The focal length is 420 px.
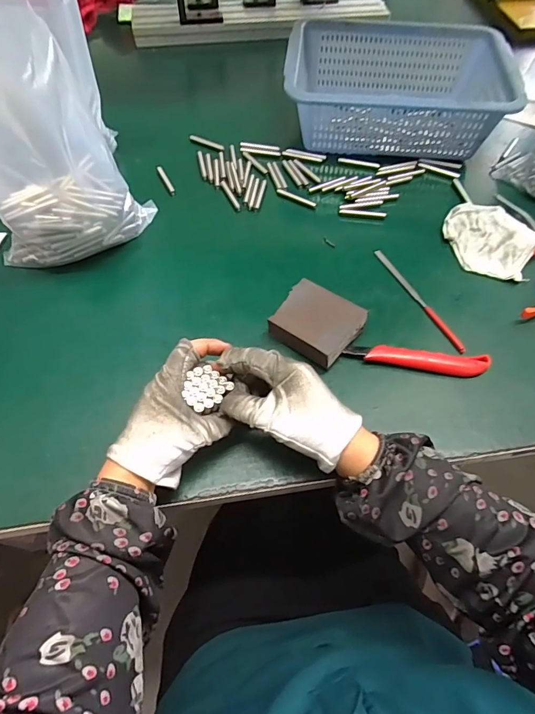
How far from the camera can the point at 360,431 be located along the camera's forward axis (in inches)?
12.70

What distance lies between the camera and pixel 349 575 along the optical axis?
508 millimetres

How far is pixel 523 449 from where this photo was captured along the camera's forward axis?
37.6 centimetres

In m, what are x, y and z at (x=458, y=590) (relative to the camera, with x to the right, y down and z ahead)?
(0.143, 0.175, 0.307)

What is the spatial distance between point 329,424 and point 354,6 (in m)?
0.932

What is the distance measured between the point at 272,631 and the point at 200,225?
47.4cm

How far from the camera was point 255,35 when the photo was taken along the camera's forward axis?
31.43 inches

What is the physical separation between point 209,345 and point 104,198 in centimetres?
22.9

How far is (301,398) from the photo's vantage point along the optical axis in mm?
316

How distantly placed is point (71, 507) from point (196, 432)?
0.101 meters

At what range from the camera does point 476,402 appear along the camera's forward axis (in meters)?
0.398

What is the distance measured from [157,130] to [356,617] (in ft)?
2.294

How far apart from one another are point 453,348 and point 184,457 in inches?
11.42

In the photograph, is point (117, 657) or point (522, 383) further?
point (522, 383)

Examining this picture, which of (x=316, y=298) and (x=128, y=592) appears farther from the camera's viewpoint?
(x=316, y=298)

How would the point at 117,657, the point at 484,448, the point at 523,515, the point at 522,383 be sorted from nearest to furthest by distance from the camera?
the point at 117,657 → the point at 523,515 → the point at 484,448 → the point at 522,383

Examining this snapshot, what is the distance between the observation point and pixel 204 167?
588 mm

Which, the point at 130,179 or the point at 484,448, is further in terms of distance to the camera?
the point at 130,179

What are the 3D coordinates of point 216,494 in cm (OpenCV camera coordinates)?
(-4.3, 11.6, 35.0)

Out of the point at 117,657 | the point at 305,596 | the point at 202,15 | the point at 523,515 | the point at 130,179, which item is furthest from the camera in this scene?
the point at 202,15

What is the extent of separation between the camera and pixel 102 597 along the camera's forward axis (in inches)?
10.50

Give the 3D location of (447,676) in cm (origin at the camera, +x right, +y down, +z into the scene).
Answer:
(11.2, 19.8, 25.5)

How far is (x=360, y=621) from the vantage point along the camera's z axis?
1.370 feet
